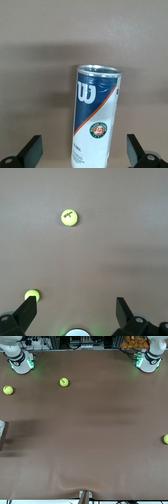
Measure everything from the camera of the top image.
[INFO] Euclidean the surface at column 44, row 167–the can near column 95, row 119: 0.21 m.
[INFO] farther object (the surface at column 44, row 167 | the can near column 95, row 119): The surface at column 44, row 167.
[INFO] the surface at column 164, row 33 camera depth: 0.25 m.
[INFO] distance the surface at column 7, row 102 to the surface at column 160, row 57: 0.32 m.
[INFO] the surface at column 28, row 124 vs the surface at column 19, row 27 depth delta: 0.05 m.
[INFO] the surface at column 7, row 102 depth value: 0.30 m.
